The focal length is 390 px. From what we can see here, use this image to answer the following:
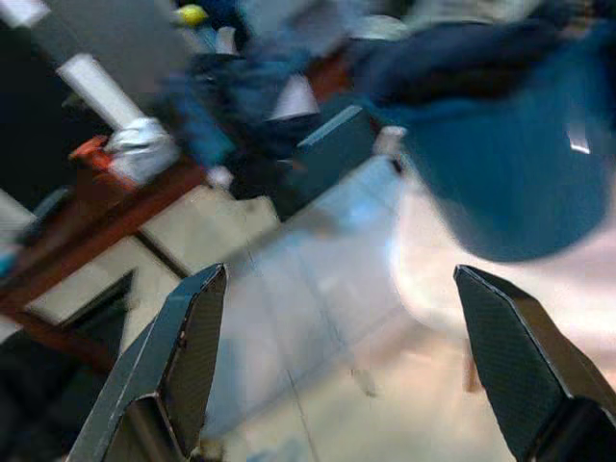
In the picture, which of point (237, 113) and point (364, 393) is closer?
point (237, 113)

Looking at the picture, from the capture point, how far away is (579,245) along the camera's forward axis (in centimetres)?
49.1

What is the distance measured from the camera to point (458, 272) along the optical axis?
0.405 feet

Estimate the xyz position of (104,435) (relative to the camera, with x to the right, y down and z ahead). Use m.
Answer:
(-0.034, 0.035, 0.065)

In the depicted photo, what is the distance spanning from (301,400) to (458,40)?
1009 mm

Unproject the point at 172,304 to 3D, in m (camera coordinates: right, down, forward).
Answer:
(-0.030, 0.017, 0.085)

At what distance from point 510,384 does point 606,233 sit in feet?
1.711

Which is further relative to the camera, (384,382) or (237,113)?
(384,382)

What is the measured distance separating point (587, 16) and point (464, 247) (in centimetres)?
29.1

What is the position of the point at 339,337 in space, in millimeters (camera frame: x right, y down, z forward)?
(92, 330, 1157)

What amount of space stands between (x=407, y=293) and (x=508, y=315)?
0.537m

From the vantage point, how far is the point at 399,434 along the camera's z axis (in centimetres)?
85.0

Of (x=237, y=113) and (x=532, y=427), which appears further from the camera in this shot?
(x=237, y=113)

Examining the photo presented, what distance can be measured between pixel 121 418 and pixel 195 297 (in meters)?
0.027

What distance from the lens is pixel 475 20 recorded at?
1.224 feet

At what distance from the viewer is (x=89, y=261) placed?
0.812 metres

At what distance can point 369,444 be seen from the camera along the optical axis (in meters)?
0.876

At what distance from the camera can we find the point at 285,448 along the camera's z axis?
1014mm

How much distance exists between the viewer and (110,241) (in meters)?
0.795

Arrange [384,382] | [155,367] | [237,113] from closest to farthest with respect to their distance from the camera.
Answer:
[155,367] → [237,113] → [384,382]

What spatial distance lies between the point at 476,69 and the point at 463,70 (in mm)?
12

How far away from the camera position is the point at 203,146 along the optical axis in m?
0.729

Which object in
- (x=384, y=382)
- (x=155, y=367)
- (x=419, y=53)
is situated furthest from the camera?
(x=384, y=382)
